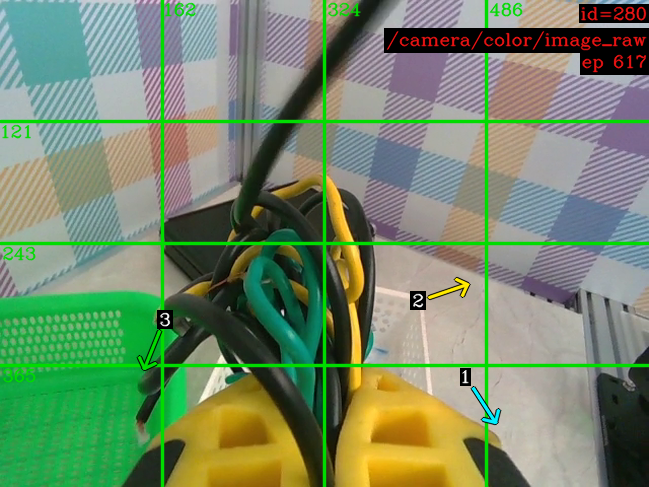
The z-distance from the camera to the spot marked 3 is 44.9 centimetres.
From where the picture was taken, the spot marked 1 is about 47.2 centimetres away.
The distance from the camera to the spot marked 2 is 69.2 centimetres.
